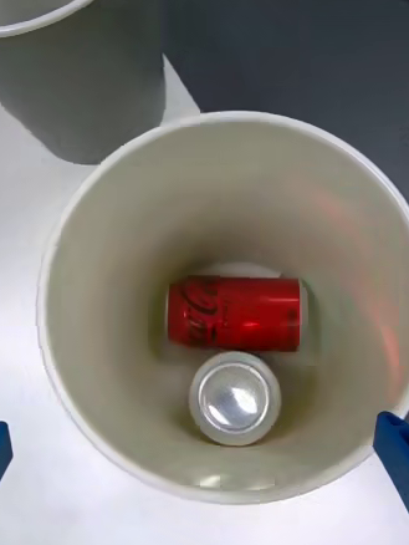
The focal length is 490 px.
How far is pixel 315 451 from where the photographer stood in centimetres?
26.7

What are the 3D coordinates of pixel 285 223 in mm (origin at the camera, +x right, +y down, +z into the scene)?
(60, -36, 366)

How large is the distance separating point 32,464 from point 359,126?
497mm

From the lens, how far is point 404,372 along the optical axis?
245 mm

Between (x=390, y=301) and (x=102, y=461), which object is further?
(x=102, y=461)

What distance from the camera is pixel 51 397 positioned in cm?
48.1

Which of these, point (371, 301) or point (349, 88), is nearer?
point (371, 301)

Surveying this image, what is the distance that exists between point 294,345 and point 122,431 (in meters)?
0.188

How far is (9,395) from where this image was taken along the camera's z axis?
0.484 meters

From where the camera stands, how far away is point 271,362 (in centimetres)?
45.4

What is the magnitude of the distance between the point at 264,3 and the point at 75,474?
0.574m

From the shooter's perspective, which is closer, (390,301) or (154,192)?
(390,301)

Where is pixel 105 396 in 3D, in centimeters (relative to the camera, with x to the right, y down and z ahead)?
(-6.0, 7.5, 29.2)

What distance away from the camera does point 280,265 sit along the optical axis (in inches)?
17.23

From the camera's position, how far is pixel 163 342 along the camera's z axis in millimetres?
454

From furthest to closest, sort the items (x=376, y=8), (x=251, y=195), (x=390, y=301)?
1. (x=376, y=8)
2. (x=251, y=195)
3. (x=390, y=301)

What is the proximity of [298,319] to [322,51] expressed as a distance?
353mm

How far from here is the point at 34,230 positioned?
0.531 metres

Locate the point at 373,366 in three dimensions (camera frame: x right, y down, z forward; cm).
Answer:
(10.2, 5.7, 29.3)

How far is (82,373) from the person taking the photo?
27.8 cm

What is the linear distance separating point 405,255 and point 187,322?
0.205 metres

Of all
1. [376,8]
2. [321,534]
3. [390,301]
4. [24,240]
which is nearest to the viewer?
[390,301]

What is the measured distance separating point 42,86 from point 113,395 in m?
0.234
